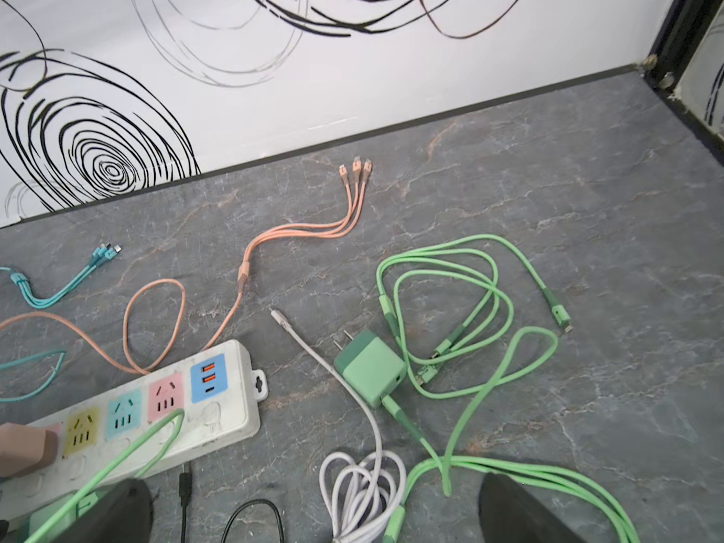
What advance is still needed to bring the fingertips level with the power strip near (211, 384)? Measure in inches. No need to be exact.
About 7 inches.
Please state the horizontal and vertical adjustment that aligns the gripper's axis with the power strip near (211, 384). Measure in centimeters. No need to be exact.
9 centimeters left, 12 centimeters down.
